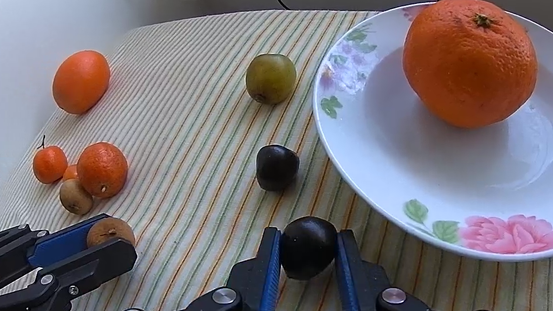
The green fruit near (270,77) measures 1.3 inches across.
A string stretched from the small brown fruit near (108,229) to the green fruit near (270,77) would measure 5.1 inches.
